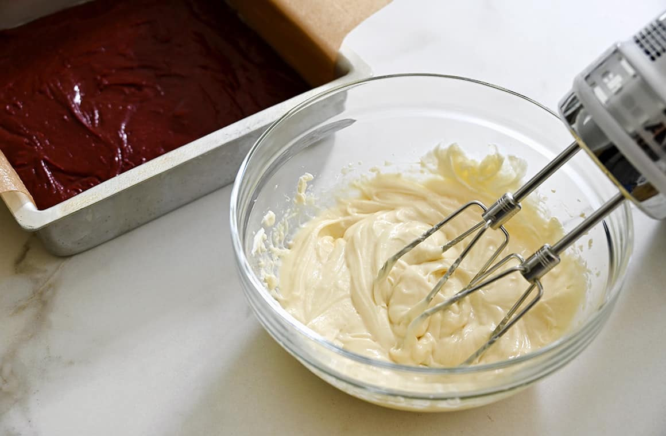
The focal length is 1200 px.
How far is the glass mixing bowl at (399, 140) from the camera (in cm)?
58.5
